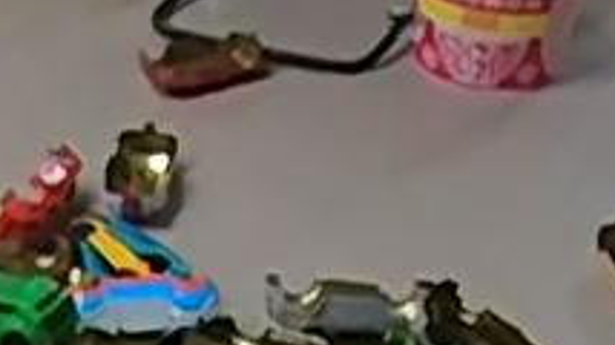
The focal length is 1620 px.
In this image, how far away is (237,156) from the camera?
753mm

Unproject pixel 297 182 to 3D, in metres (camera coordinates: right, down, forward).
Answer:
(-0.005, 0.005, 0.740)

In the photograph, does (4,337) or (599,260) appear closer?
(4,337)

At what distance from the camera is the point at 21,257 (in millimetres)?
642

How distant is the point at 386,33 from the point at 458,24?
0.239 feet

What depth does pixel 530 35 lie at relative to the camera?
0.787 meters

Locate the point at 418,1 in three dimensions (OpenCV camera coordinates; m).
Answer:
(0.056, -0.087, 0.825)

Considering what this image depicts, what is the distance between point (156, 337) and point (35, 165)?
5.57 inches

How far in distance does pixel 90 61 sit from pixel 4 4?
11.5 cm

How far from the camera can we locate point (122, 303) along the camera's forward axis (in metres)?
0.606

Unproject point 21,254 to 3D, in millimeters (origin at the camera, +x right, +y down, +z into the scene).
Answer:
(-112, 32, 644)

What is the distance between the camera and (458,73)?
0.833 metres

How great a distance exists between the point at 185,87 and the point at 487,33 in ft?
0.499

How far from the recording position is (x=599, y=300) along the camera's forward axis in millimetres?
657

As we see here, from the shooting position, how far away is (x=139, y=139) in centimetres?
73.9

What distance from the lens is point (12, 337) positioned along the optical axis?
0.565 meters

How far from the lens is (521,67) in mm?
805

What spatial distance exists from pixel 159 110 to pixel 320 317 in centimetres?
20.9

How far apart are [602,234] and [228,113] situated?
188 millimetres
